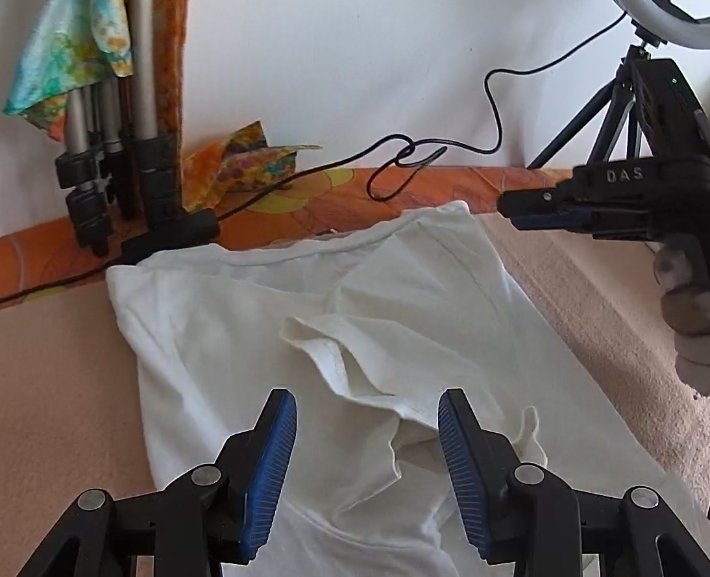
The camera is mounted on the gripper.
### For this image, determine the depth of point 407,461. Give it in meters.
about 0.146 meters

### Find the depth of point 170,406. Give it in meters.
about 0.156 meters

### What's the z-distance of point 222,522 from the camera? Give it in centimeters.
about 6.7 centimeters

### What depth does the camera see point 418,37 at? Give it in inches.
about 11.2 inches

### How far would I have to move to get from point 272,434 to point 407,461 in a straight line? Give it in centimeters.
about 7.5 centimeters

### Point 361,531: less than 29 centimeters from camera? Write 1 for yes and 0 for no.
1

